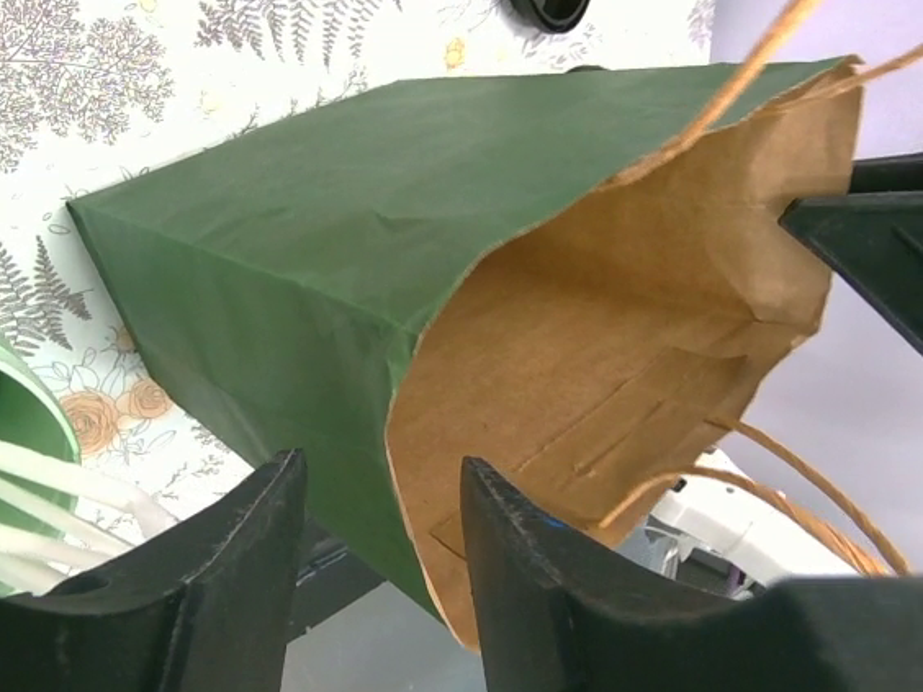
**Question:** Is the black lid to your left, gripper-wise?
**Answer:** Nope

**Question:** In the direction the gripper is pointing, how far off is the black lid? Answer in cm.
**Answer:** ~41.6 cm

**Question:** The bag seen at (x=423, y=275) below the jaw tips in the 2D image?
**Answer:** Nope

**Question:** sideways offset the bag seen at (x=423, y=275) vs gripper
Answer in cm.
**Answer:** Right: 0.9 cm

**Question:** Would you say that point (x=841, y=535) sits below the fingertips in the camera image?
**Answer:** Yep

